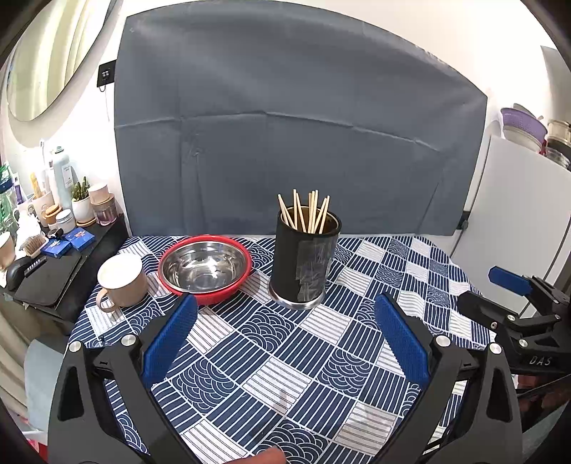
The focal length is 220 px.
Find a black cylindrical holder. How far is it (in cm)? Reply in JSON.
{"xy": [302, 256], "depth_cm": 33.5}
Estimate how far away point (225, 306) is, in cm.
38.0
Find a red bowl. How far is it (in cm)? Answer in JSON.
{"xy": [215, 297], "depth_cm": 33.1}
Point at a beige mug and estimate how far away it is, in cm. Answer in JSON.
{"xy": [121, 277], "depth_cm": 30.3}
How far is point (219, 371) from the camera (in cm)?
26.6
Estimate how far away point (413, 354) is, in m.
0.067
